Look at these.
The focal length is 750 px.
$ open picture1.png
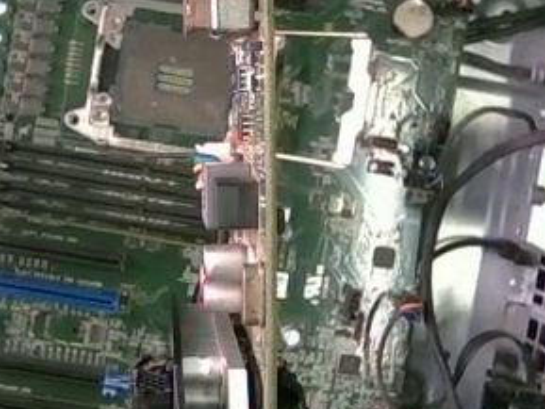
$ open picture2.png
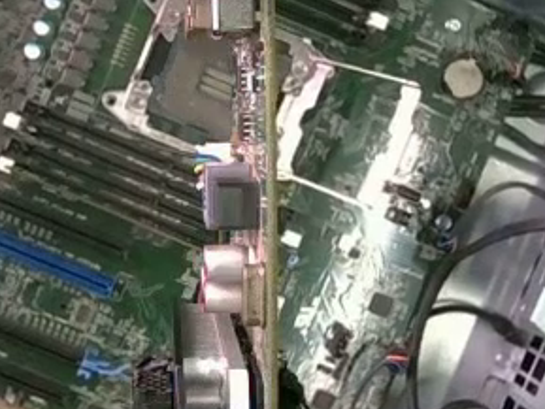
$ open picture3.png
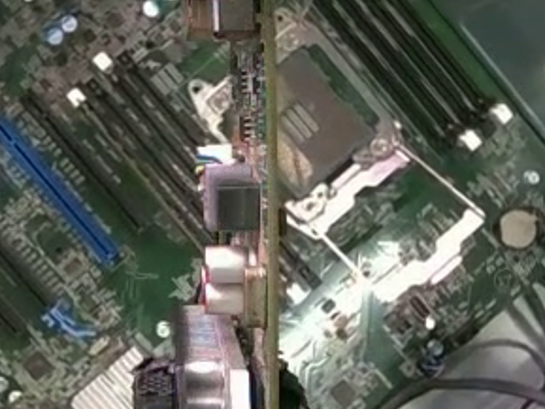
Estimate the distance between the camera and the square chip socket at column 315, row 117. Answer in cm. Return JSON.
{"answer_cm": 38.0}
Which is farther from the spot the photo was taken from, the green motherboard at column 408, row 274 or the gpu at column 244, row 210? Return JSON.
{"answer": "green motherboard"}
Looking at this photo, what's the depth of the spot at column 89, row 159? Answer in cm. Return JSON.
{"answer_cm": 36.4}
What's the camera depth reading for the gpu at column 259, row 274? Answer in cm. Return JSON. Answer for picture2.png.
{"answer_cm": 13.5}
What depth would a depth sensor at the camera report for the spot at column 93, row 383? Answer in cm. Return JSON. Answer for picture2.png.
{"answer_cm": 37.8}
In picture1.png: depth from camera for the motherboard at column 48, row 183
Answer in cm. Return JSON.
{"answer_cm": 36.4}
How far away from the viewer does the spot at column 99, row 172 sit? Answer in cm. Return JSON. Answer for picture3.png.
{"answer_cm": 36.5}
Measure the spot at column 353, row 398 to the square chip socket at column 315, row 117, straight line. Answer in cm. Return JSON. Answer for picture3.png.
{"answer_cm": 14.6}
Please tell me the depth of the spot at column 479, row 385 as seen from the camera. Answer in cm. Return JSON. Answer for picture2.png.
{"answer_cm": 42.2}
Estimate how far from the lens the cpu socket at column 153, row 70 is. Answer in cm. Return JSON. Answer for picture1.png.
{"answer_cm": 36.7}
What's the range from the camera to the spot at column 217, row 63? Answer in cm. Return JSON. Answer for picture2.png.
{"answer_cm": 37.2}
